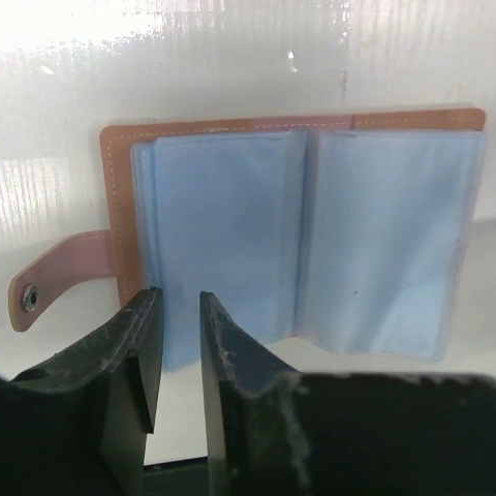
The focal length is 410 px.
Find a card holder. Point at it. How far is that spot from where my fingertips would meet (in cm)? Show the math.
Where the fingertips would meet: at (179, 296), depth ≈ 15.0 cm
Card holder: at (323, 235), depth ≈ 17.1 cm
Forward = object depth − fingertip depth = 17.1 − 15.0 = 2.1 cm
Right of the fingertips ≈ 6.1 cm
Down from the fingertips ≈ -2.3 cm
Straight-line distance = √(forward² + right² + down²) = √(2.1² + 6.1² + (-2.3)²) = 6.8 cm
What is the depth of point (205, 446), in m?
0.22
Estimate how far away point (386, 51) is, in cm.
15.6
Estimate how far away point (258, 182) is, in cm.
16.1
